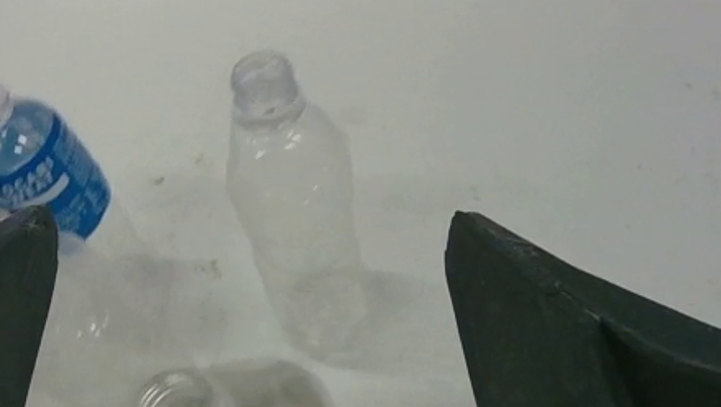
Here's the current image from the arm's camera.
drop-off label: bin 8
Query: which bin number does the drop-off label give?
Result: bin 8
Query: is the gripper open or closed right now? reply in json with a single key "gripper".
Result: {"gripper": "open"}
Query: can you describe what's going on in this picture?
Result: a gripper with two dark fingers is over a whitish, slightly dirty surface. there are a few plastic bottles lying around, mostly clear ones, plus one with a blue label over at the left edge.
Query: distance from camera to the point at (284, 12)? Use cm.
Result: 63.3 cm.
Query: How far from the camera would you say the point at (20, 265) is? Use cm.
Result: 12.1 cm.
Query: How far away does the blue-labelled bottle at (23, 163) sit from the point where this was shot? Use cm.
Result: 34.4 cm.
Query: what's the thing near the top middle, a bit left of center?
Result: it's a clear, see-through plastic bottle with no label.
